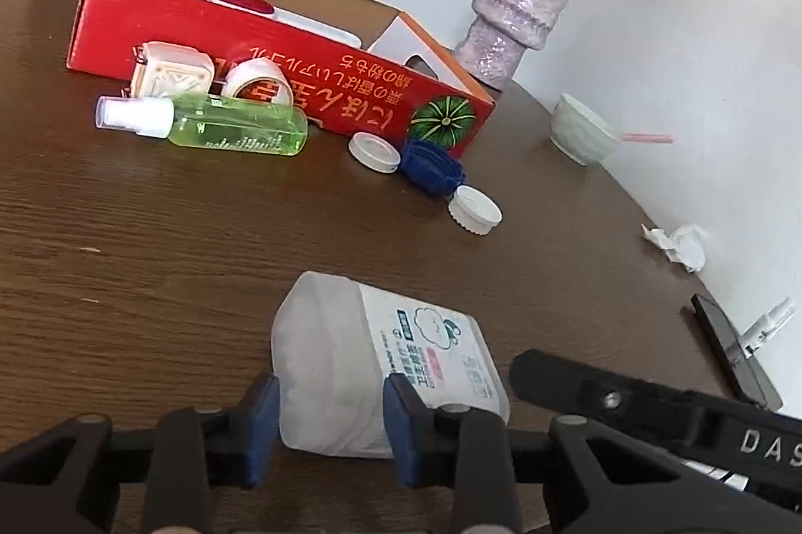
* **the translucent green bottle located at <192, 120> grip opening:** 3.1 cm
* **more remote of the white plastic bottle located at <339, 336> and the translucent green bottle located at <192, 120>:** the translucent green bottle
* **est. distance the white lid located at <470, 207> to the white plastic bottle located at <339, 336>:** 23.5 cm
